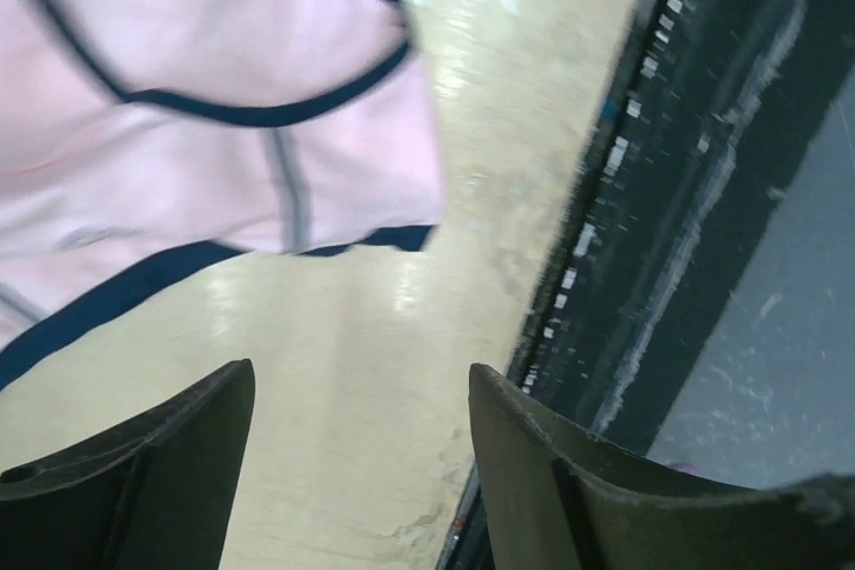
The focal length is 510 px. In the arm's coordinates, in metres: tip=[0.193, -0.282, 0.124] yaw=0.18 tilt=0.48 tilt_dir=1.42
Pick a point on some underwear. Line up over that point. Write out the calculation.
Underwear: at (150, 178)
Going straight down, the gripper lands at: (331, 249)
Error right in the image ≈ -0.079 m
Error up in the image ≈ 0.038 m
Image right, in the arm's axes = (cos(yaw), sin(yaw)) = (cos(0.18), sin(0.18)) = (0.984, 0.179)
Image up, in the arm's axes = (-sin(yaw), cos(yaw)) = (-0.179, 0.984)
Move = error right · image right + error up · image up = -0.079 · (0.984, 0.179) + 0.038 · (-0.179, 0.984) = (-0.085, 0.023) m
Goal = tip + move = (0.193, -0.282) + (-0.085, 0.023) = (0.108, -0.259) m
Length of the move = √((-0.085)² + 0.023²) = 0.088 m
Lined up to begin with (within 0.02 m)? 0.088 ≥ 0.02, so no
